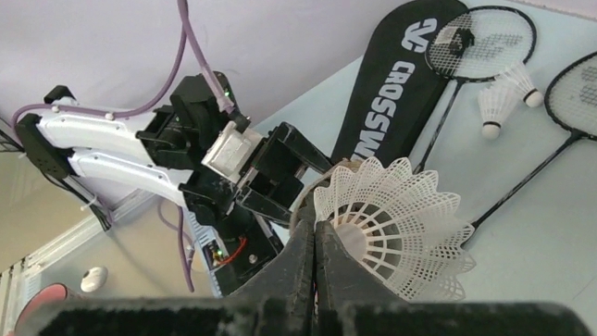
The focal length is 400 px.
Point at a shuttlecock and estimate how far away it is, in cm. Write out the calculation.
Pixel: (516, 76)
Opposite edges: (505, 69), (543, 98)
Size in pixels = √((543 − 505)² + (98 − 69)²) = 48 px
Actual size ≈ 7.9 cm
Distance from the camera = focal length × actual size / size in pixels = 400 × 7.9 / 48 = 65.8 cm
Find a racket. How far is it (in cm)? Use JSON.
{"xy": [485, 41], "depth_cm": 79.6}
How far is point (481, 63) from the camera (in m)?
0.757
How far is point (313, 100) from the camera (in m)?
0.898
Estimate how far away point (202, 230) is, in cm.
74.4
